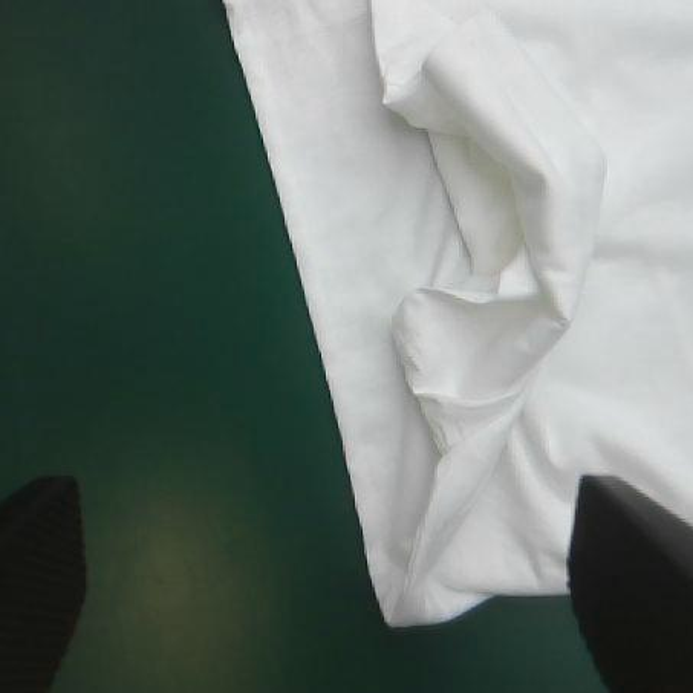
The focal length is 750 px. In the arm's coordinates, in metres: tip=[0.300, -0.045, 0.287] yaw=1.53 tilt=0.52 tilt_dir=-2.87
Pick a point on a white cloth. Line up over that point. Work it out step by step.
White cloth: pixel (556, 245)
Going straight down, the gripper lands at: (416, 459)
Offset right in the image ~ 0.059 m
Offset up in the image ~ 0.081 m
Image right, in the arm's axes = (cos(yaw), sin(yaw)) = (cos(1.53), sin(1.53)) = (0.041, 0.999)
Image up, in the arm's axes = (-sin(yaw), cos(yaw)) = (-0.999, 0.041)
Move = offset right * image right + offset up * image up = 0.059 * (0.041, 0.999) + 0.081 * (-0.999, 0.041) = (-0.079, 0.062) m
Goal = tip + move = (0.300, -0.045) + (-0.079, 0.062) = (0.221, 0.017) m
Length of the move = sqrt((-0.079)**2 + 0.062**2) = 0.100 m
Already lined up (within 0.02 m)? 0.100 >= 0.02, so no
